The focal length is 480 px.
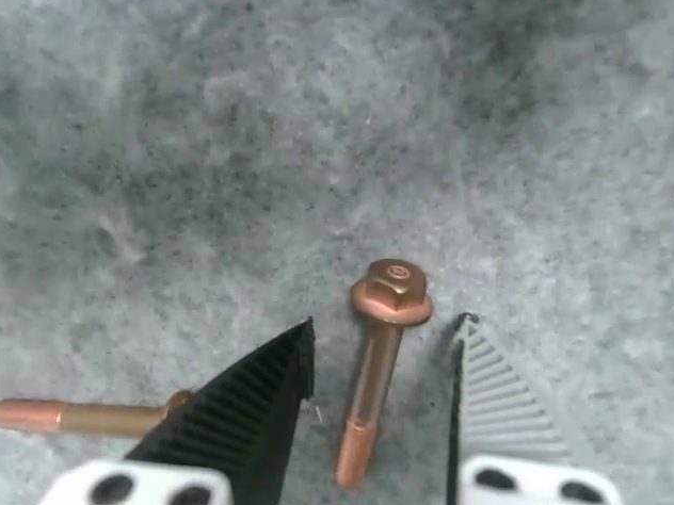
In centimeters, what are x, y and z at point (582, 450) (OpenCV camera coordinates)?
(4.0, 3.2, 7.8)

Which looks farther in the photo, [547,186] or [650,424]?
[650,424]

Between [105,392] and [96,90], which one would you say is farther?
[105,392]

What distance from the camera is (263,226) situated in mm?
125

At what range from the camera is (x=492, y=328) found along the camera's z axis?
128 millimetres

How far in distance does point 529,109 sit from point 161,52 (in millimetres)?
84

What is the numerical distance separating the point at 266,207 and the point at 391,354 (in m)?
0.05

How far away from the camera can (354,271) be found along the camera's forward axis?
0.13m

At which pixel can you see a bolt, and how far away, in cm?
(374, 406), 13.3 cm

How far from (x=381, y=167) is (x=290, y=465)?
10.1 centimetres

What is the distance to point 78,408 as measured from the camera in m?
0.15

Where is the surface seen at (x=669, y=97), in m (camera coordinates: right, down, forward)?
(0.070, -0.033, 0.101)

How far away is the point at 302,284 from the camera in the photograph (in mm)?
130

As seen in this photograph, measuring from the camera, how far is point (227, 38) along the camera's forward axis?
0.357 feet

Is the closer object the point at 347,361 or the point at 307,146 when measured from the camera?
the point at 307,146

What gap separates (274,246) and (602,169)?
8.0 centimetres

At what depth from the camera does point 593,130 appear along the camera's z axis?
0.11 m

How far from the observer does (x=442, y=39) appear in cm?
10.3
